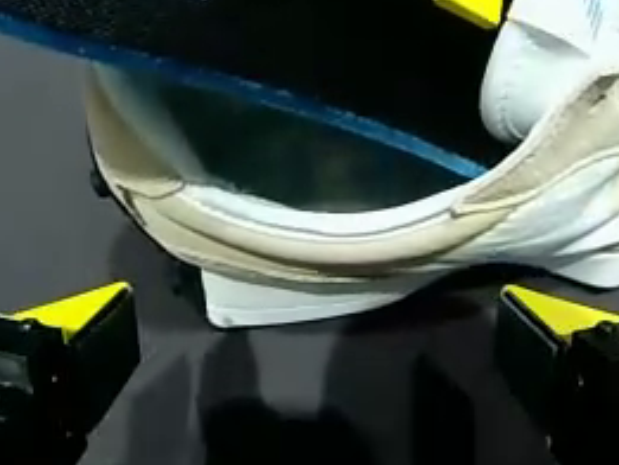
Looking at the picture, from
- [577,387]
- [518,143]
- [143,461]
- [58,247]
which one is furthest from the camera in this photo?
[58,247]

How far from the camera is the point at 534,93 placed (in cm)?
9.2

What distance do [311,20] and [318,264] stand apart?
63 mm

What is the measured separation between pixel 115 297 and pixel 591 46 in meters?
0.112

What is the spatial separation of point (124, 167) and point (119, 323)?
3.7 centimetres

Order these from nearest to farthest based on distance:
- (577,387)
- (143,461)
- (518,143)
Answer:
(577,387), (518,143), (143,461)

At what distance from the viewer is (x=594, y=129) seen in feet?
0.314

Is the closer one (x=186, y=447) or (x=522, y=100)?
(x=522, y=100)

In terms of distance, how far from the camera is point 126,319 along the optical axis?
0.105 metres

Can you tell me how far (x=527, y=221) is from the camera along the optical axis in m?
0.113

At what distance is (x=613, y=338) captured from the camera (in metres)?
0.073

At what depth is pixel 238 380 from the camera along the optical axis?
18.7cm

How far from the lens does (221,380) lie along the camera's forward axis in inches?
7.39

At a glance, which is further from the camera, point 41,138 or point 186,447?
point 41,138

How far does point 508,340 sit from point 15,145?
24.2 centimetres

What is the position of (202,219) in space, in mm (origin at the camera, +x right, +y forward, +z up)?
(-25, 116, 3)

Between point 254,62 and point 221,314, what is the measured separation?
126 mm

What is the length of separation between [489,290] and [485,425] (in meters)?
0.054

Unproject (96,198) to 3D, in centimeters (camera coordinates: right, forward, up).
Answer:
(-9.8, 21.6, 1.2)

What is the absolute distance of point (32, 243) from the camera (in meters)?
0.212

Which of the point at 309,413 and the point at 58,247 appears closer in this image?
the point at 309,413

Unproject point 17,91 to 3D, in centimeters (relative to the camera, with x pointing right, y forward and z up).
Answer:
(-16.6, 24.1, 7.0)

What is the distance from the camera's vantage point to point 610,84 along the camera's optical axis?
0.087 metres
